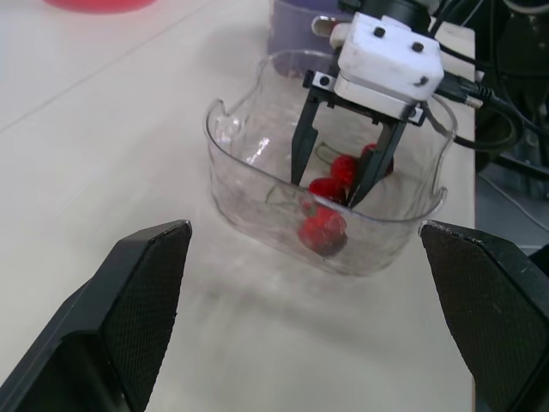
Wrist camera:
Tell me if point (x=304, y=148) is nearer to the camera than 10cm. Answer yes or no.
No
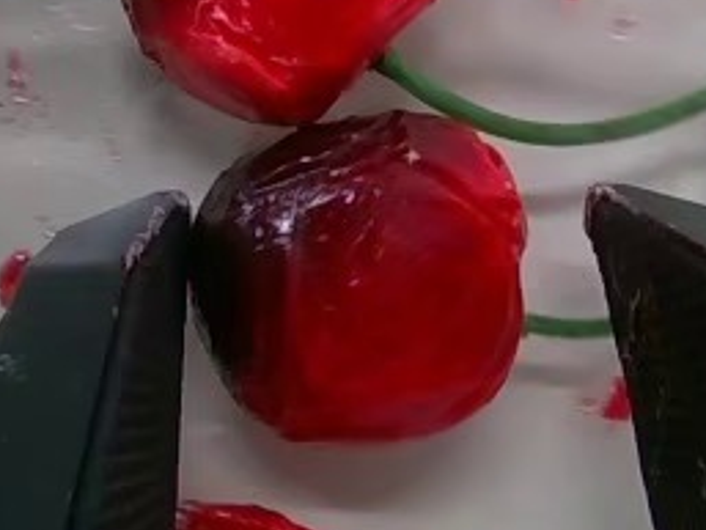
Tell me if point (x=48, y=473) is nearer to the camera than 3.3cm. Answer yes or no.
No
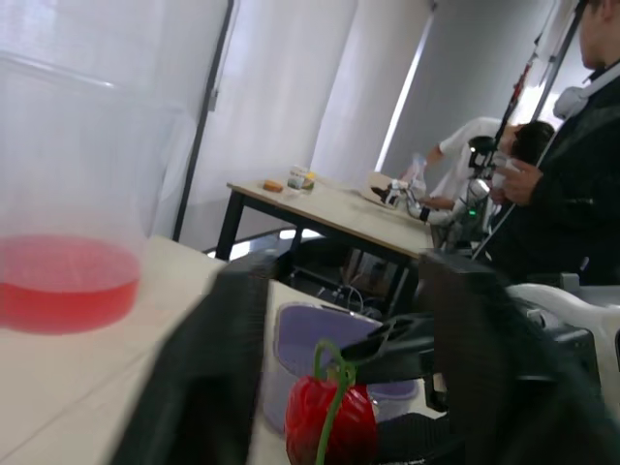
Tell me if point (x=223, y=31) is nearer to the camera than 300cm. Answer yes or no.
Yes
